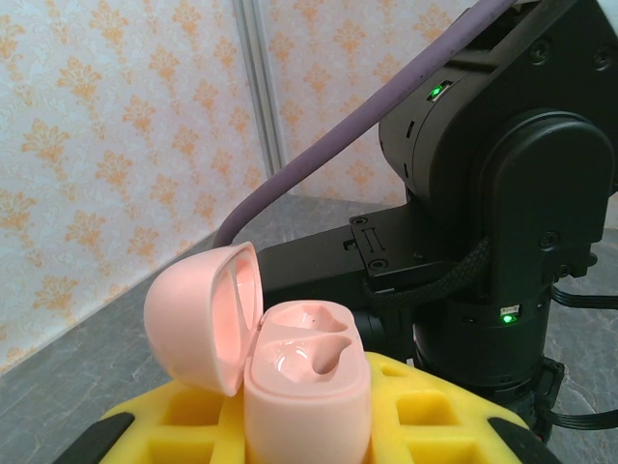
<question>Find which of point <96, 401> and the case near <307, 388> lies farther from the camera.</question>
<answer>point <96, 401></answer>
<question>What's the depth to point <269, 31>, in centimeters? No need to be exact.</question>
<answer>72</answer>
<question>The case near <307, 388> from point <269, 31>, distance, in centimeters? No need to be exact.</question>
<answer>78</answer>
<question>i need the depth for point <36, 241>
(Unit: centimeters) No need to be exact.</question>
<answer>48</answer>
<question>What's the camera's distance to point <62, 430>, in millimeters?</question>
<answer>354</answer>
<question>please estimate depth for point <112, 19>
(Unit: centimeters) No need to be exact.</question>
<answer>52</answer>
